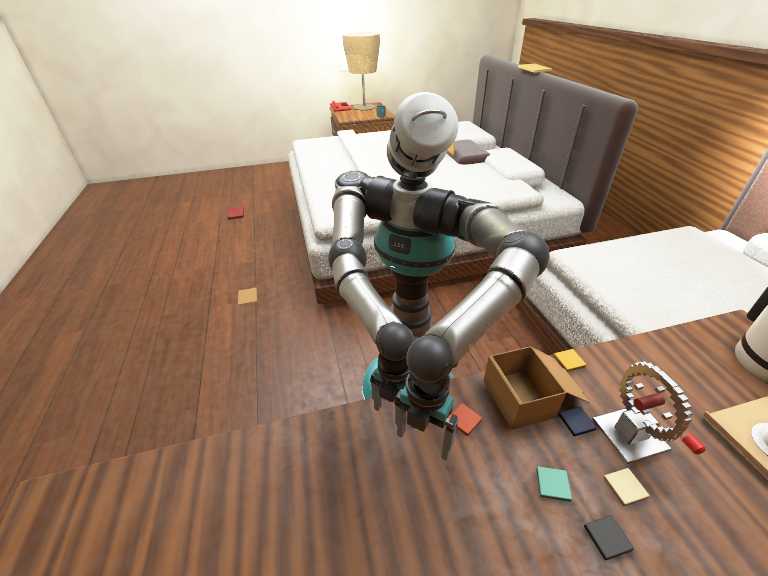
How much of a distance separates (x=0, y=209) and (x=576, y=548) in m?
3.807

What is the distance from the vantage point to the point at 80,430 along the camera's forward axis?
5.890 feet

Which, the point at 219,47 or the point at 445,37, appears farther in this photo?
the point at 445,37

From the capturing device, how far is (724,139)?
231.9 centimetres

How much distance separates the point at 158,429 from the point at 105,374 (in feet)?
1.759

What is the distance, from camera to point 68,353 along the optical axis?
2.172 m

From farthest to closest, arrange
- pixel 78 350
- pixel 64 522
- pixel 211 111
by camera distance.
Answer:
pixel 211 111, pixel 78 350, pixel 64 522

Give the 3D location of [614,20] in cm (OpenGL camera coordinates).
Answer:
(178.5, 207.2, -302.6)

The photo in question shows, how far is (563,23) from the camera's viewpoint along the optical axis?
338.6cm

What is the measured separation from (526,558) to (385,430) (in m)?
0.373

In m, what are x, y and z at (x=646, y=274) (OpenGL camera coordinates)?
(1.224, 0.063, -1.822)

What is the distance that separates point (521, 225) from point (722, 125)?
128.5 centimetres

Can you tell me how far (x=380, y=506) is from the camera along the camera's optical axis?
31.63 inches

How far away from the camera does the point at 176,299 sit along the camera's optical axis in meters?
2.521

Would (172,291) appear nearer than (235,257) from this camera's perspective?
Yes

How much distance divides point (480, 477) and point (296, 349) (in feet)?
4.878

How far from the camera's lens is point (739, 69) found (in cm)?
218.2

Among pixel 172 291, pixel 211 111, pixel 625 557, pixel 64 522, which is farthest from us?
pixel 211 111

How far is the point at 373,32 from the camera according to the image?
3.594 m

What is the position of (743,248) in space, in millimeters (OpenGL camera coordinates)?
(1962, 216, -2133)

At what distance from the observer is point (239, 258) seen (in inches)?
113.28

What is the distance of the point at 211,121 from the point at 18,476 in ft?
11.179

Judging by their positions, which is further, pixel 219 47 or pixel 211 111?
pixel 211 111
